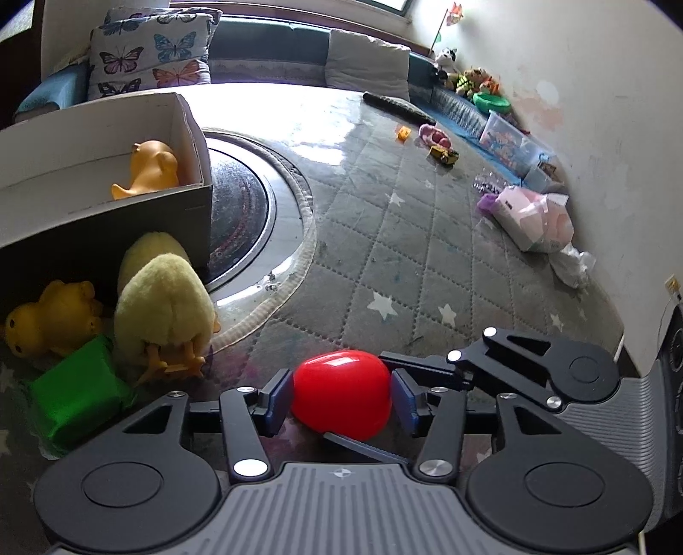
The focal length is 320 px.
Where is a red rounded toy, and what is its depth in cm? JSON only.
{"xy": [342, 394], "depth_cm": 14.6}
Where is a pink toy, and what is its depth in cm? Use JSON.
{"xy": [432, 135], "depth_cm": 51.2}
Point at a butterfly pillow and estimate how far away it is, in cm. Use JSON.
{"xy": [145, 68], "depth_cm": 91.9}
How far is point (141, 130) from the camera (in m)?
0.253
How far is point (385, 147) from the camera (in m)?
0.433
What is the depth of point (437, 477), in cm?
5.9
